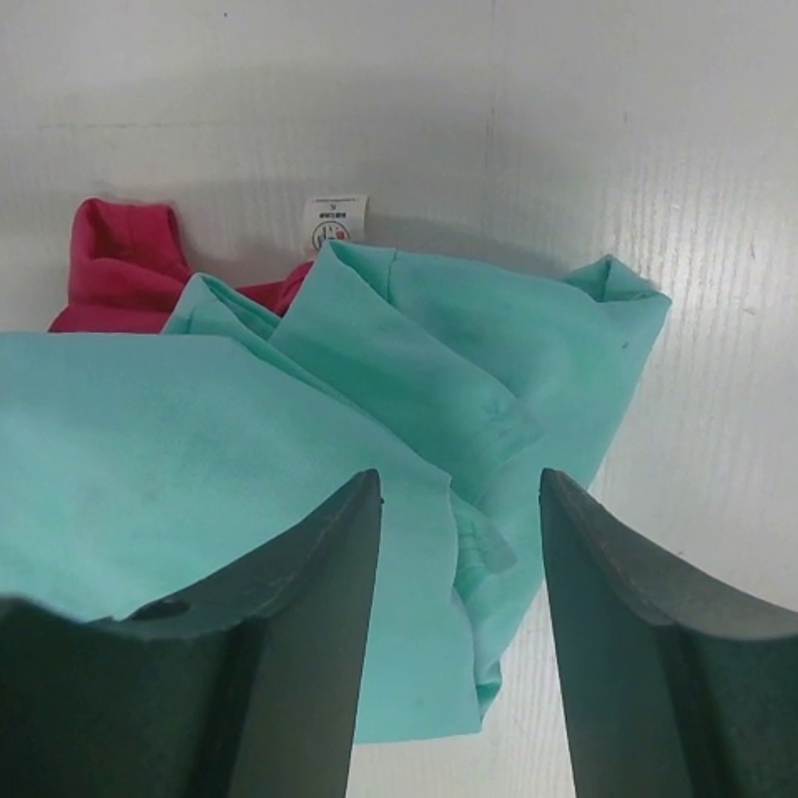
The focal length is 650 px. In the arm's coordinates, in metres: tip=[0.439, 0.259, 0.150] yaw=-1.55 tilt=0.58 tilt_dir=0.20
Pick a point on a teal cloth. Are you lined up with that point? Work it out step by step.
Teal cloth: pixel (113, 466)
Spot straight below the gripper: (484, 398)
Gap right in the picture ≈ -0.111 m
Gap up in the picture ≈ -0.016 m
Picture right, in the arm's axes = (cos(yaw), sin(yaw)) = (cos(-1.55), sin(-1.55)) = (0.021, -1.000)
Picture up, in the arm's axes = (-sin(yaw), cos(yaw)) = (1.000, 0.021)
Move = gap right × picture right + gap up × picture up = -0.111 × (0.021, -1.000) + (-0.016) × (1.000, 0.021) = (-0.018, 0.111) m
Goal = tip + move = (0.439, 0.259) + (-0.018, 0.111) = (0.421, 0.370) m
Distance to move = √((-0.018)² + 0.111²) = 0.112 m
Lined up (within 0.02 m)? 0.112 ≥ 0.02, so no
